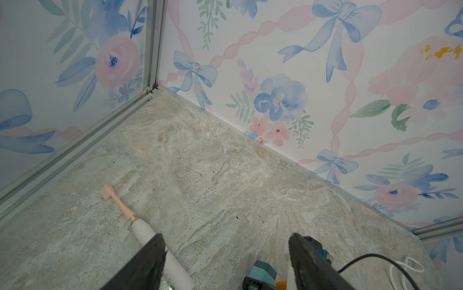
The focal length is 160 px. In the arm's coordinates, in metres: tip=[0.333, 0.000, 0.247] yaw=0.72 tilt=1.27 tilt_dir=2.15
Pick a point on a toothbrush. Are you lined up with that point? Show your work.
Toothbrush: pixel (179, 279)
Where the gripper would land, going straight down: (165, 286)
Gap right in the image ≈ 0.019 m
Gap up in the image ≈ 0.009 m
Image right, in the arm's axes = (cos(yaw), sin(yaw)) = (cos(0.72), sin(0.72)) = (0.752, 0.659)
Image up, in the arm's axes = (-sin(yaw), cos(yaw)) = (-0.659, 0.752)
Move = gap right * image right + gap up * image up = 0.019 * (0.752, 0.659) + 0.009 * (-0.659, 0.752) = (0.008, 0.019) m
Target = tip + move = (0.333, 0.000) + (0.008, 0.019) = (0.341, 0.019) m
Length of the move = sqrt(0.008^2 + 0.019^2) = 0.021 m
Lined up (within 0.02 m)? 0.021 >= 0.02, so no
